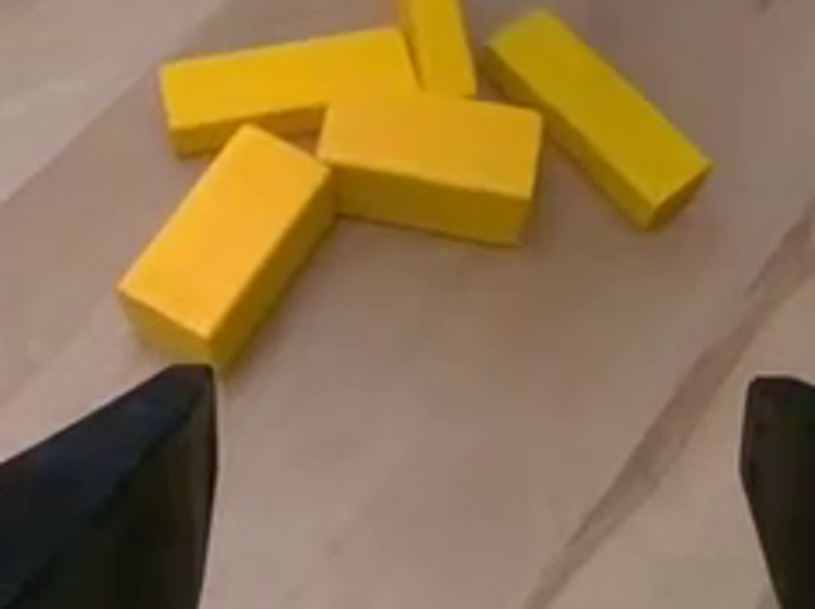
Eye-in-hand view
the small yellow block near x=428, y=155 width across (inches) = 1.4
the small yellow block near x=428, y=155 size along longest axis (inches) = 2.3
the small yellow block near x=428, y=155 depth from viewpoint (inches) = 12.3
